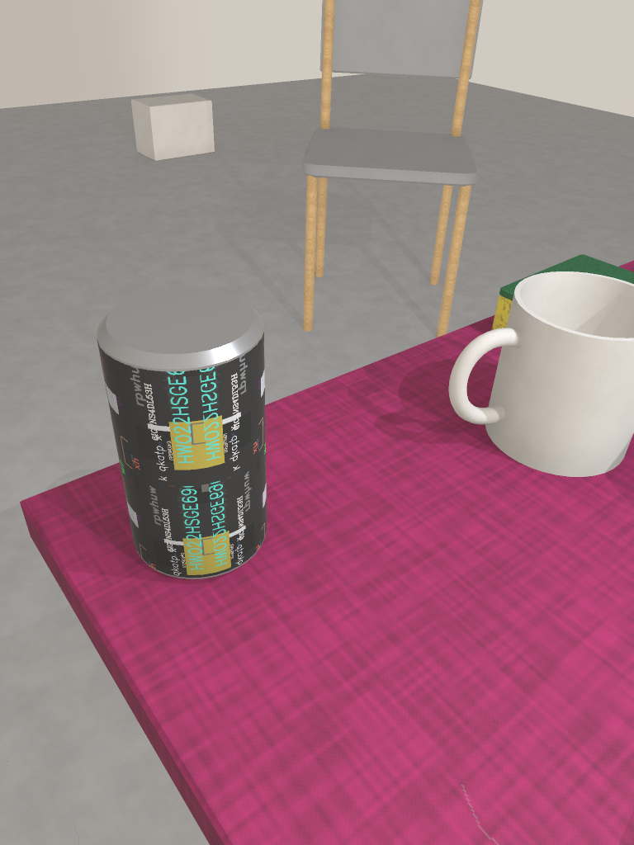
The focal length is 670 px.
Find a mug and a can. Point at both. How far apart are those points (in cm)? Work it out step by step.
Mug: at (559, 375), depth ≈ 35.2 cm
Can: at (189, 426), depth ≈ 25.8 cm
Gap across the image ≈ 17.9 cm
Depth gap = 35.2 − 25.8 = 9.4 cm
Total distance = √(gap across the image² + depth gap²) = √(17.9² + 9.4²) = 20.2 cm
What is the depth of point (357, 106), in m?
4.49
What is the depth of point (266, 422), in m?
0.42
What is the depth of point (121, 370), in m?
0.25
